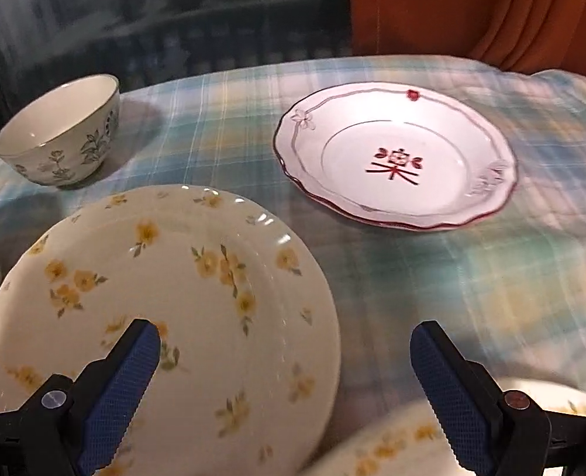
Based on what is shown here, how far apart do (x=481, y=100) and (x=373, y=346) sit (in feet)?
0.997

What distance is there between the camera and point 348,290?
0.203 metres

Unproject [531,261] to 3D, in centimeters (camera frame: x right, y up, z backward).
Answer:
(15.4, -1.6, -19.6)

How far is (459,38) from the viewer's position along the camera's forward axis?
1.176ft

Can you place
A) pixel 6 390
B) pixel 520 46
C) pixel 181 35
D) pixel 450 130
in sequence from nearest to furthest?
pixel 6 390, pixel 450 130, pixel 520 46, pixel 181 35

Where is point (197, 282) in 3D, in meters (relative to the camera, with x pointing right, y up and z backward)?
(-0.053, -0.025, -0.198)

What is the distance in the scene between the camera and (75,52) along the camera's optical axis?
49.0 centimetres

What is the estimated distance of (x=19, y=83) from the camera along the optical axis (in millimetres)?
503

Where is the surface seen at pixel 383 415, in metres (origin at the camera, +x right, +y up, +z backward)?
(0.044, -0.085, -0.154)

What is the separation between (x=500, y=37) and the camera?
1.069 ft

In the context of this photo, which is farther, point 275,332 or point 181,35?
point 181,35

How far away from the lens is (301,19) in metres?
0.507

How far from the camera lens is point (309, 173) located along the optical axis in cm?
23.7

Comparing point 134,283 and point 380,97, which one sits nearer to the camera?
point 134,283

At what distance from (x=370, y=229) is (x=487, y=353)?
0.353 feet

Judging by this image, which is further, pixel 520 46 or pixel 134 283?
pixel 520 46

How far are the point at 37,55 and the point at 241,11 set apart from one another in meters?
0.387

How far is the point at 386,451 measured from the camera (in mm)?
118

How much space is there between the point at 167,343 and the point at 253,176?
145 mm

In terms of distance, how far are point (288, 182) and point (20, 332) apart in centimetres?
21.1

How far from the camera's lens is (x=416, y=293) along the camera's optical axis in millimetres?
197

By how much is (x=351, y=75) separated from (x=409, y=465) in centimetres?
35.8

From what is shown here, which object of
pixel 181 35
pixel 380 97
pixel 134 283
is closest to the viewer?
pixel 134 283
